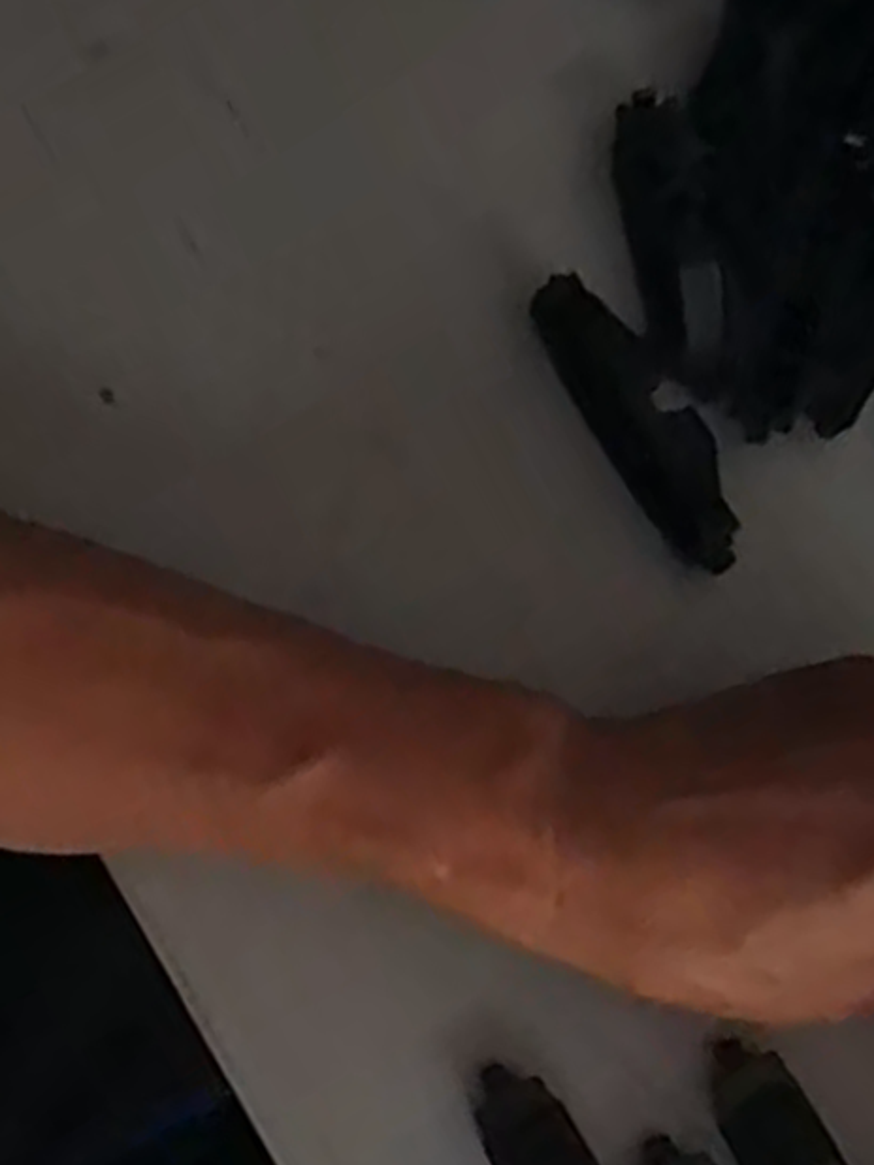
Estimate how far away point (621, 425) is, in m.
0.335
